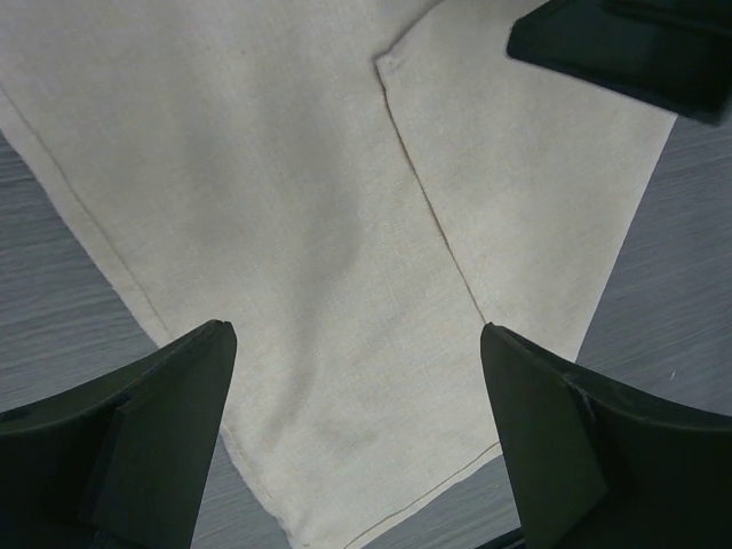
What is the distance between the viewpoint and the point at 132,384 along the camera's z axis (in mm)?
89

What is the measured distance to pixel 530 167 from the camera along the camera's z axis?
275 mm

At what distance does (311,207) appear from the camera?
23.1cm

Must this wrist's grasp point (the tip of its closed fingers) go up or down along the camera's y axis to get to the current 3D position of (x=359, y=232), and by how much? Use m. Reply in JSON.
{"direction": "up", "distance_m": 0.042}

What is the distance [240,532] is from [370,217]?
210 millimetres

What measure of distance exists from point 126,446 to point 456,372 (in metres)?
0.248

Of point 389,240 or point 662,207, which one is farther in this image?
point 662,207

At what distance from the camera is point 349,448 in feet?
0.949

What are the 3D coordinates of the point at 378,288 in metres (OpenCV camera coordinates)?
(0.006, 0.007, 0.261)

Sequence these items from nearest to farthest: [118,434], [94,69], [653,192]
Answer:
[118,434], [94,69], [653,192]

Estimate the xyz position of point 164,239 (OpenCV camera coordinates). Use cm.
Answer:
(-9.5, -1.8, 21.0)

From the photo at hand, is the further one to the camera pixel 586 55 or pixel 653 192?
pixel 653 192

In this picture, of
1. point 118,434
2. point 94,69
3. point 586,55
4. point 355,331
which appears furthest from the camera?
point 355,331

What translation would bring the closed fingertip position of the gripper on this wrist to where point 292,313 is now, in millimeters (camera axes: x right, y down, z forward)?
(-37, 2, 96)

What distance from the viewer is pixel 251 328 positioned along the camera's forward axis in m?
0.239

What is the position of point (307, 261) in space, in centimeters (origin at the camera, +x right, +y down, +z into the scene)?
(-3.2, -0.8, 23.9)

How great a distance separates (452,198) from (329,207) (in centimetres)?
7.4

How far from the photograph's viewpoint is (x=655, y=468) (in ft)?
0.201

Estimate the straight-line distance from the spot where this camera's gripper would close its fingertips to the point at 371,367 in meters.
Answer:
0.132

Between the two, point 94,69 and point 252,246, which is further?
point 252,246

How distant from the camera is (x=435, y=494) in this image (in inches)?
13.06

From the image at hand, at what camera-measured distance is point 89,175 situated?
7.50 inches

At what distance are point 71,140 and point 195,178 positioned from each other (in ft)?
0.164

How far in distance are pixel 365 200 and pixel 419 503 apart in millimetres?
229

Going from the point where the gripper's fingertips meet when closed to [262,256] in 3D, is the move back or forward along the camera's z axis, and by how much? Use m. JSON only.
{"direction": "forward", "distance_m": 0.080}

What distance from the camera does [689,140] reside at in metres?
0.321
